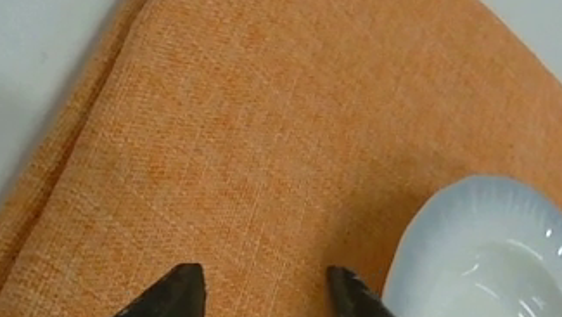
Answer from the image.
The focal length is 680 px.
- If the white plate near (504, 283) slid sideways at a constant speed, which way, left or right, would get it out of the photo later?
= left
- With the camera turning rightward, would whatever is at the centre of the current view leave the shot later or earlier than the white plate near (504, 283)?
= earlier
